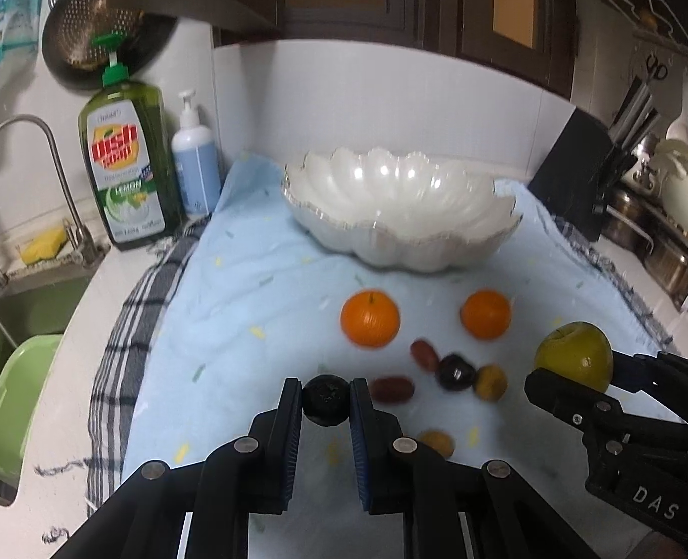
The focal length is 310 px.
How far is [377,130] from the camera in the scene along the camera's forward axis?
1.477 ft

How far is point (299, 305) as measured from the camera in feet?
0.864

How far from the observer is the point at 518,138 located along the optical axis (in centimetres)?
50.0

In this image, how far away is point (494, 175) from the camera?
0.527 metres

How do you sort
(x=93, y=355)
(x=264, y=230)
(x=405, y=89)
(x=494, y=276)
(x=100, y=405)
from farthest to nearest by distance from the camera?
(x=405, y=89)
(x=264, y=230)
(x=494, y=276)
(x=93, y=355)
(x=100, y=405)

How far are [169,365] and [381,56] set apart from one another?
475 mm

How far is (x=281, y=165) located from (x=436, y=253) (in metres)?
0.292

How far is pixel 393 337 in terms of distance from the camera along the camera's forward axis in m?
0.230

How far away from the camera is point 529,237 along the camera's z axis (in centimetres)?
40.4

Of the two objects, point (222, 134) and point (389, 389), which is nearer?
point (389, 389)

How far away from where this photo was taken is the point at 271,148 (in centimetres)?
42.9

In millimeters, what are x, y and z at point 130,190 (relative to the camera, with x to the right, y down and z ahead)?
(-254, -115, 296)

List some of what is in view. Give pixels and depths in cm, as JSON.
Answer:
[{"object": "tan longan", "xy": [489, 381], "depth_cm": 19.0}, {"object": "green dish soap bottle", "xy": [128, 163], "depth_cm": 27.7}, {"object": "dark plum", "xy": [454, 371], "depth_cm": 19.7}, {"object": "counter", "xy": [77, 350], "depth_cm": 20.6}, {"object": "small dark fruit", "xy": [326, 398], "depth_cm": 11.3}, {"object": "blue pump bottle", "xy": [195, 166], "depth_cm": 34.5}]

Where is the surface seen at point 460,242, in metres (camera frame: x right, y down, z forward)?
(0.099, -0.032, 0.247)

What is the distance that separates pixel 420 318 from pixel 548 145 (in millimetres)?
569

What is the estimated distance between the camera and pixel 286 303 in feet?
0.869

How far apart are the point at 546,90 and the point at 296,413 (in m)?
0.719

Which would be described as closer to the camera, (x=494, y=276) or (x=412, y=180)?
(x=494, y=276)
